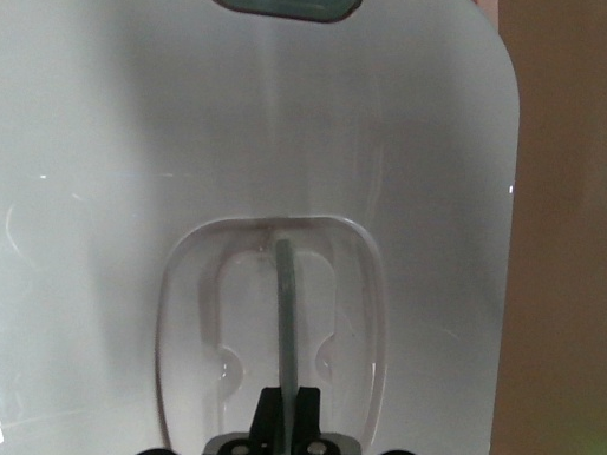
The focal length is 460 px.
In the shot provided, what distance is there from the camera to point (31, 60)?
0.176m

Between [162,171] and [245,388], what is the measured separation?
104 millimetres

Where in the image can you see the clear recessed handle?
[285, 298]

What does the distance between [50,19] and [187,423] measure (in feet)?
0.571

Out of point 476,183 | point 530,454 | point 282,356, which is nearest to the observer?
point 282,356

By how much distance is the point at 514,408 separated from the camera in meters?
0.447

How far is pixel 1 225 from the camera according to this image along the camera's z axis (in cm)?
17.9

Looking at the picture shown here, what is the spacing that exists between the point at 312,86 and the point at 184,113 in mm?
58

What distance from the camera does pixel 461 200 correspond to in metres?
0.231

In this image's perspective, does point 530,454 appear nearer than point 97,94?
No

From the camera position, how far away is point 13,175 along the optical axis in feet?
0.588

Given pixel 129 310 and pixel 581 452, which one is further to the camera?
pixel 581 452

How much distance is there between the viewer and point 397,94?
21.8 centimetres

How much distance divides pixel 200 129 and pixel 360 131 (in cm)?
7.4

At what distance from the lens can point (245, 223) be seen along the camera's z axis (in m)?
0.209

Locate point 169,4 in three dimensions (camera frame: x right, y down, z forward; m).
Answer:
(-0.055, -0.092, 0.192)

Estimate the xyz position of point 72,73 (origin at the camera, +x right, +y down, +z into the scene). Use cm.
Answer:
(-9.0, -6.0, 18.3)

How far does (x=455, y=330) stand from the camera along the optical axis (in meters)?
0.240
